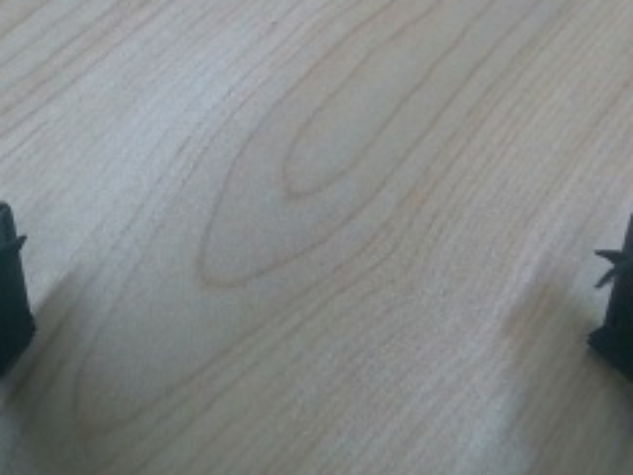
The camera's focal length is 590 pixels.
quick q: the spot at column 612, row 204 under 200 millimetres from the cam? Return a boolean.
true

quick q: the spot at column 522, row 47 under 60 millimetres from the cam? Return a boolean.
false

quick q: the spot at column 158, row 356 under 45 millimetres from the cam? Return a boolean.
false

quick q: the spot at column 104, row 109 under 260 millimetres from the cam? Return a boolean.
true

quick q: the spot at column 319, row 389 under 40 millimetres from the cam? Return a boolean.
false

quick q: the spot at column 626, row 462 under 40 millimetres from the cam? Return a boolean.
false

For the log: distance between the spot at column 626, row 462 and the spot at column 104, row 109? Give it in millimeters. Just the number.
107

